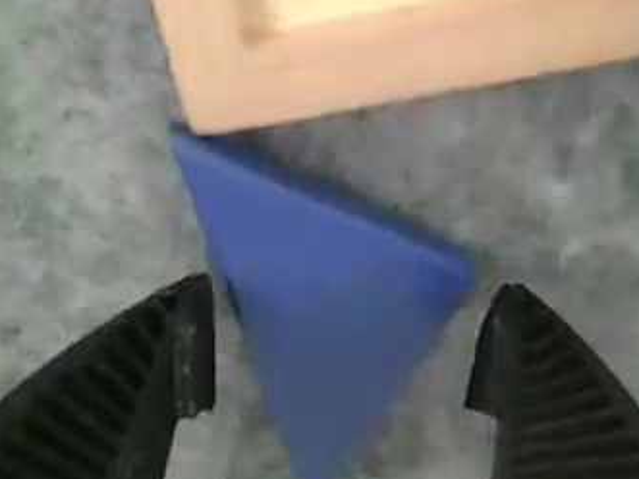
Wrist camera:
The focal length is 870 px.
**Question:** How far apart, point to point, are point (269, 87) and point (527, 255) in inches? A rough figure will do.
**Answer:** 2in.

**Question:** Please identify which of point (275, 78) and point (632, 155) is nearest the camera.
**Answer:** Point (275, 78).

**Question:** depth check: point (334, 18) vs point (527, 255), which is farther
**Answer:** Point (527, 255).

